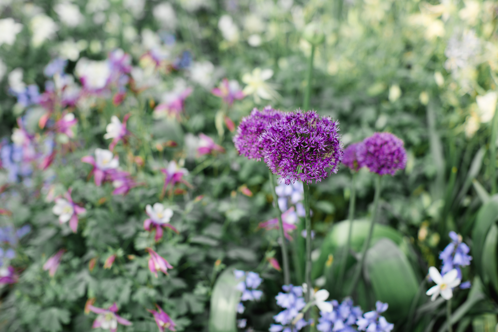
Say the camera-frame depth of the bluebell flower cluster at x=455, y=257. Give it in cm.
Looks like 58.2 cm.
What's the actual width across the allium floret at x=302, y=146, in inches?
Somewhere near 3.4 in.
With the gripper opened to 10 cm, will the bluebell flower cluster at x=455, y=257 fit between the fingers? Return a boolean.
true
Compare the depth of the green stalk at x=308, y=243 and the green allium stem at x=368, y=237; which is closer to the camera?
The green stalk is closest.
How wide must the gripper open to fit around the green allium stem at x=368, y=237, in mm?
The green allium stem at x=368, y=237: about 8 mm.
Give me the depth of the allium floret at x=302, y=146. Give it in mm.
Maybe 433 mm.
